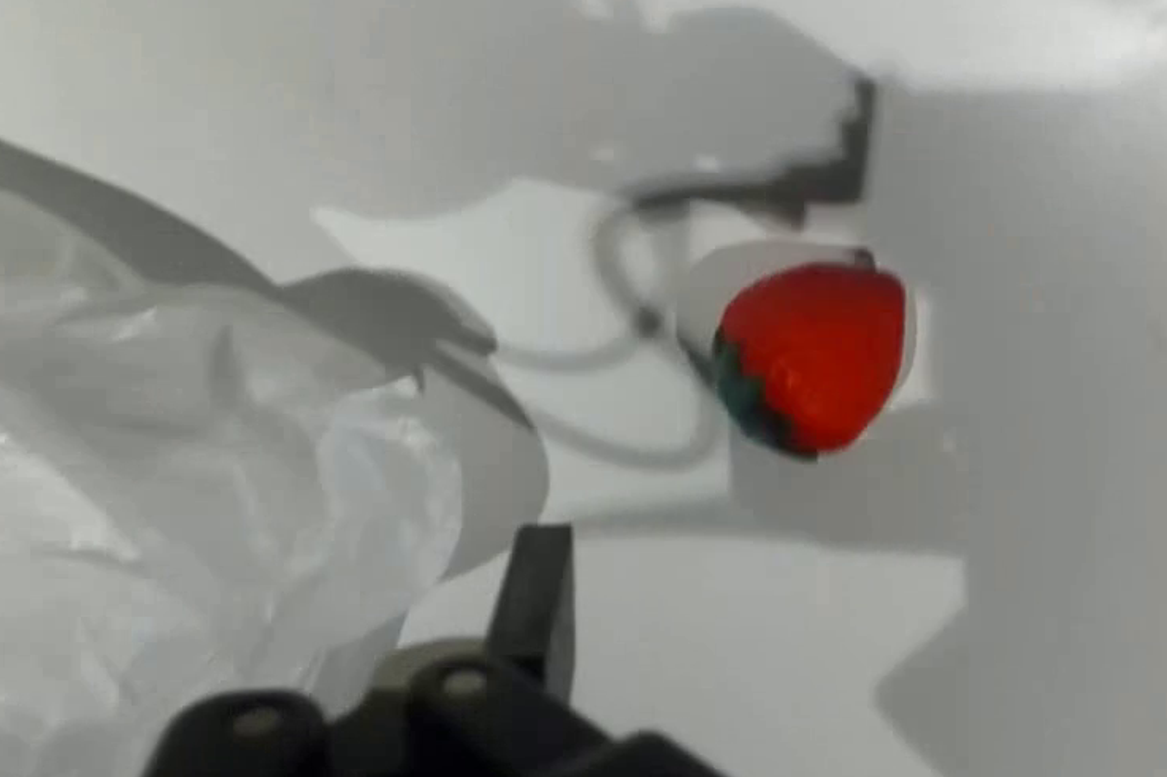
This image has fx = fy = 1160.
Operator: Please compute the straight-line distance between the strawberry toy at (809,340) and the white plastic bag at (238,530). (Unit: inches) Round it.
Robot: 6 in
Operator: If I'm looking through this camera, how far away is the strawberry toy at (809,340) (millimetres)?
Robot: 261 mm
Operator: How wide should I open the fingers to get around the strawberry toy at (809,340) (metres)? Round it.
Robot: 0.04 m
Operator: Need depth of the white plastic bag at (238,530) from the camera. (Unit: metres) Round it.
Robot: 0.27 m
